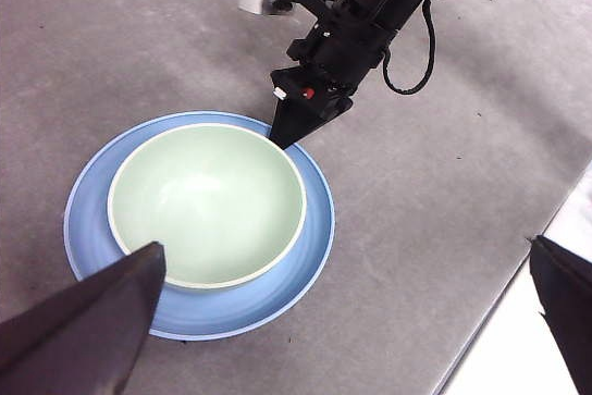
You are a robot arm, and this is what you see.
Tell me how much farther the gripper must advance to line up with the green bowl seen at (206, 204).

263 millimetres more.

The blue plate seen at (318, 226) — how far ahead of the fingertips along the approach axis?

Approx. 253 millimetres.

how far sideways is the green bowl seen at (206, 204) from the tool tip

121 millimetres left, approximately.

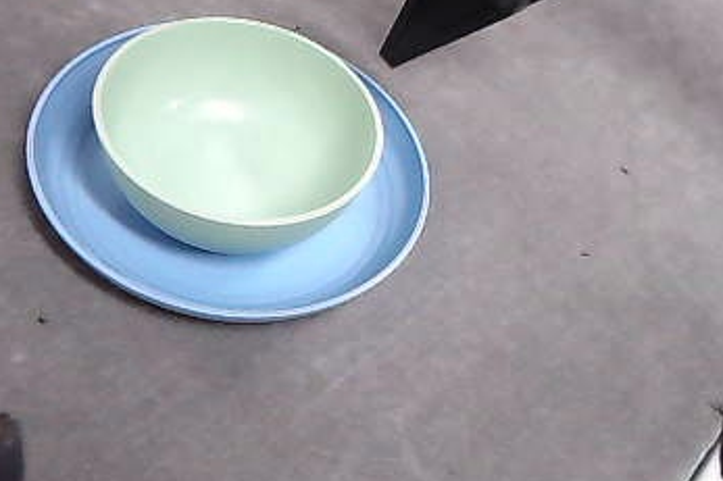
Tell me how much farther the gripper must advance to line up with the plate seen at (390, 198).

367 millimetres more.

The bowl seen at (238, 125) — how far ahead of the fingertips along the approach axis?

Approx. 391 millimetres.

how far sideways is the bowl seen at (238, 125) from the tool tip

76 millimetres left, approximately.

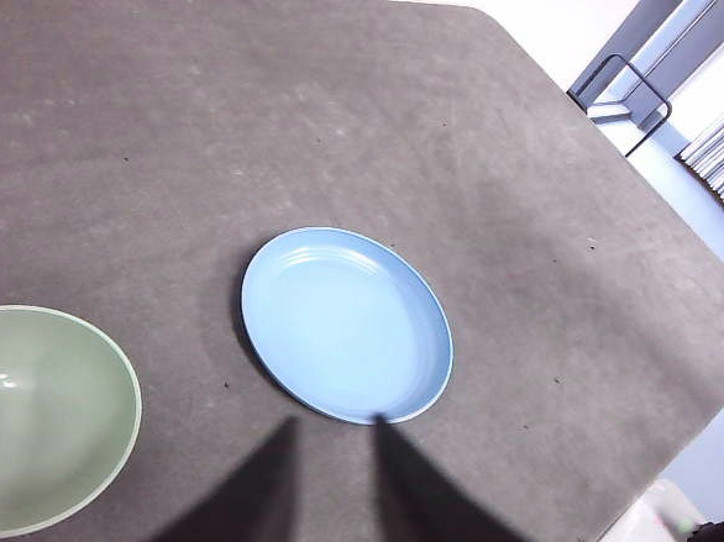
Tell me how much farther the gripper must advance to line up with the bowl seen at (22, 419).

209 millimetres more.

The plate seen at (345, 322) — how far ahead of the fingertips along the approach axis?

Approx. 360 millimetres.

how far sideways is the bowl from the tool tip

205 millimetres left, approximately.

